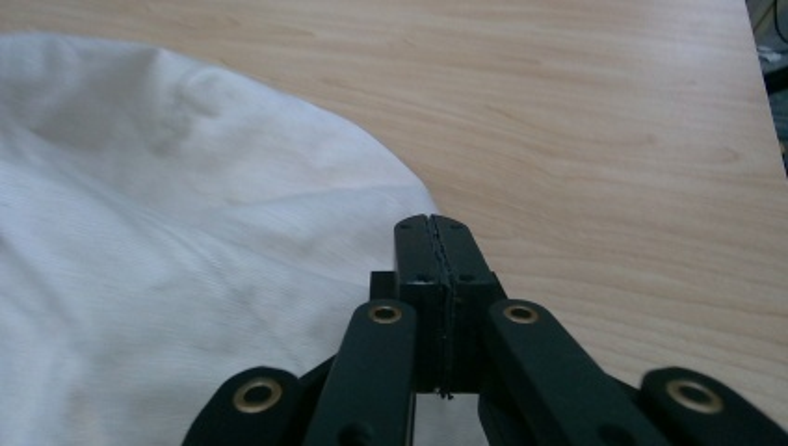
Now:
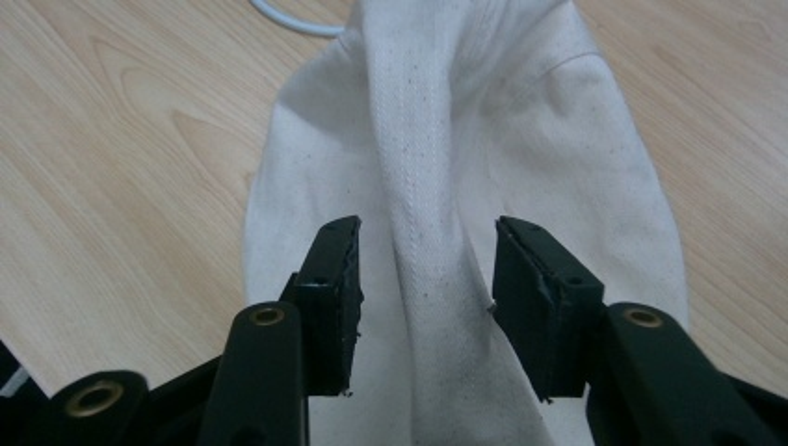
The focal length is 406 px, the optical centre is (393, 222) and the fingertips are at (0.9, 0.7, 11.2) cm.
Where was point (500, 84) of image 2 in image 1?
[150, 125]
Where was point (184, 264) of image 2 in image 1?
out of view
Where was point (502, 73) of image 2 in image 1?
[144, 117]
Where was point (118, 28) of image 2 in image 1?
out of view
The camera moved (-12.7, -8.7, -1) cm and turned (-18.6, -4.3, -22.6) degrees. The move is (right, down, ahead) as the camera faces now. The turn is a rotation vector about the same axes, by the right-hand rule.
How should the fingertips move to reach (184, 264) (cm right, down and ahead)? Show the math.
Match in image 1: out of view, so can't triangulate
Depth by eye ≈ 19.7 cm
Right of the camera = (x - centre x) * depth / focal length = (184 - 393) * 19.7 / 406 = -10.1 cm
Down from the camera = (y - centre y) * depth / focal length = (264 - 222) * 19.7 / 406 = 2.0 cm
Offset = (right, down, depth) - fingertips = (-10.1, 2.0, 19.7) - (0.9, 0.7, 11.2) = (-11.0, 1.3, 8.5) cm
Between the fingers? no
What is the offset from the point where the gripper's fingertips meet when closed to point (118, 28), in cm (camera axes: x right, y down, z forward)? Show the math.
Match in image 1: out of view, so can't triangulate
Depth by eye ≈ 23.5 cm
Right of the camera ≈ -16.1 cm
Down from the camera ≈ -11.4 cm
Offset = (right, down, depth) - fingertips = (-16.1, -11.4, 23.5) - (0.9, 0.7, 11.2) = (-17.0, -12.1, 12.3) cm
Between the fingers? no
